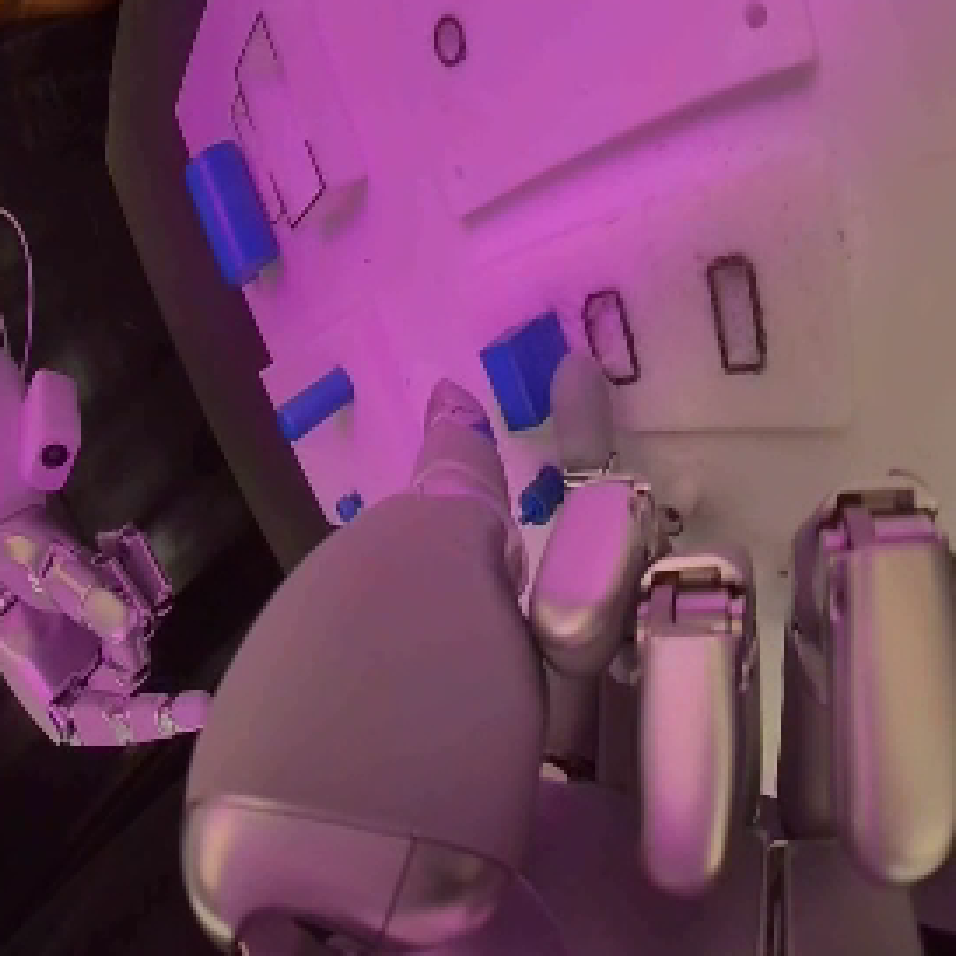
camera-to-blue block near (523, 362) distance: 12.8 centimetres
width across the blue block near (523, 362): 1.8 centimetres
